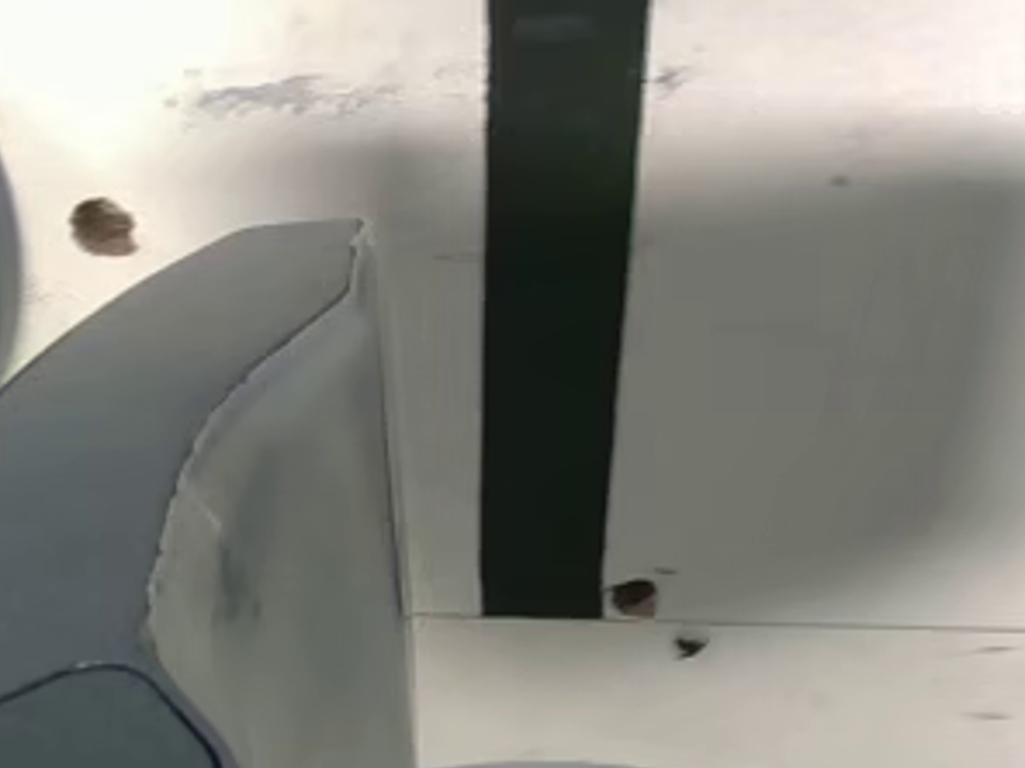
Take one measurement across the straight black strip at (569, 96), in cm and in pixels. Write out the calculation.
True size ≈ 1.9 cm
Endpoints: (489, 91), (638, 102)
Apparent size = √((638 − 489)² + (102 − 91)²) = 149 px
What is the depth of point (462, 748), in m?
0.246
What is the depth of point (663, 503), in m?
0.209
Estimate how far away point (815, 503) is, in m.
0.208
